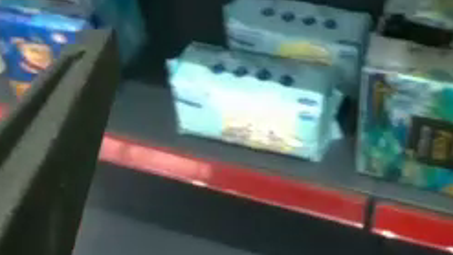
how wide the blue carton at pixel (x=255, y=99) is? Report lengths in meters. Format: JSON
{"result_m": 0.119}
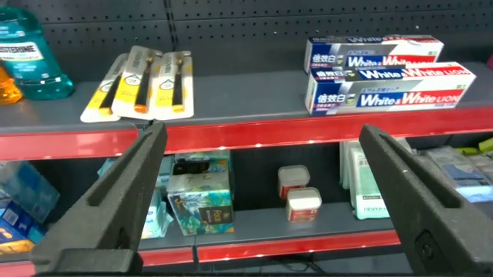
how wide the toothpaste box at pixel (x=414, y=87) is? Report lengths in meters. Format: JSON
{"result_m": 0.064}
